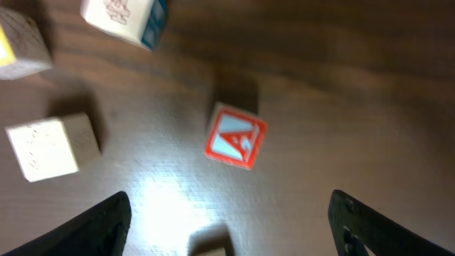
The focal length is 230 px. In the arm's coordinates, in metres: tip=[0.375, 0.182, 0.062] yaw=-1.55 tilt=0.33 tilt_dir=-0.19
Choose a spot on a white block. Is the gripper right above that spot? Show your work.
White block: at (54, 145)
Going straight down, the gripper lands at: (218, 164)
Offset right in the image ~ -0.094 m
Offset up in the image ~ 0.021 m
Image right, in the arm's axes = (cos(yaw), sin(yaw)) = (cos(-1.55), sin(-1.55)) = (0.021, -1.000)
Image up, in the arm's axes = (-sin(yaw), cos(yaw)) = (1.000, 0.021)
Move = offset right * image right + offset up * image up = -0.094 * (0.021, -1.000) + 0.021 * (1.000, 0.021) = (0.019, 0.094) m
Target = tip + move = (0.375, 0.182) + (0.019, 0.094) = (0.394, 0.276) m
Length of the move = sqrt(0.019**2 + 0.094**2) = 0.096 m
Lined up (within 0.02 m)? 0.096 >= 0.02, so no
